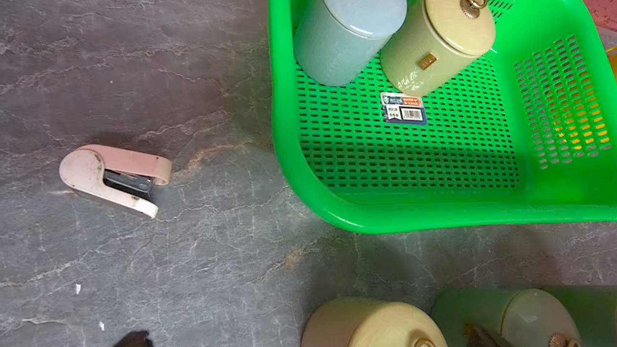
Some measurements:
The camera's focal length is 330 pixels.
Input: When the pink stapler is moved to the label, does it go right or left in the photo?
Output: right
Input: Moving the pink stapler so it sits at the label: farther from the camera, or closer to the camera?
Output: farther
